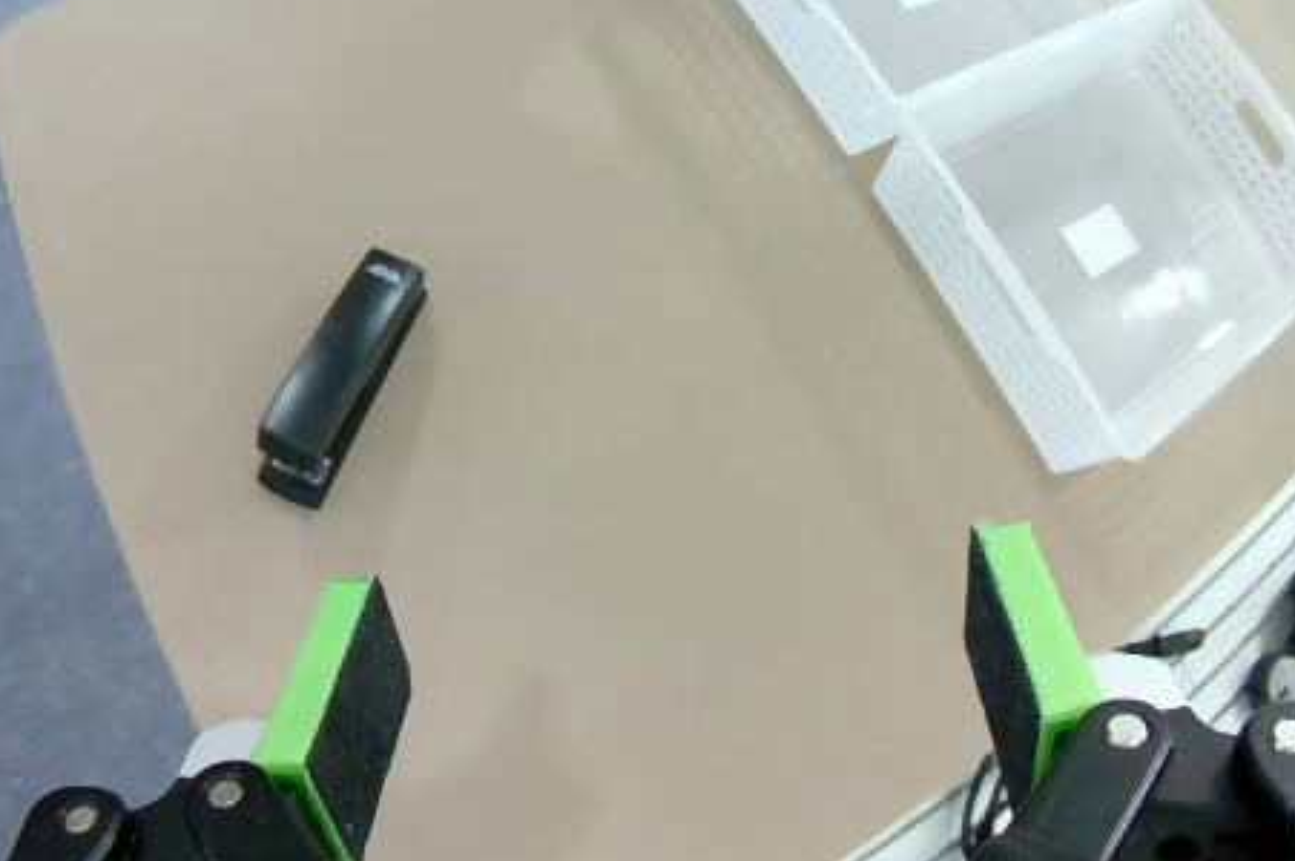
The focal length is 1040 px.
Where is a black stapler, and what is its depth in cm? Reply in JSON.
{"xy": [320, 408], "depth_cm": 42.2}
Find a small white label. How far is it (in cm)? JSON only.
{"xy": [1098, 236], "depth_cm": 59.2}
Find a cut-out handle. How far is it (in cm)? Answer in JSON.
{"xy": [1250, 116], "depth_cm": 59.0}
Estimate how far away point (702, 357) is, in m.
0.52
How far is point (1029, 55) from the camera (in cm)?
54.6
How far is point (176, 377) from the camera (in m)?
0.47
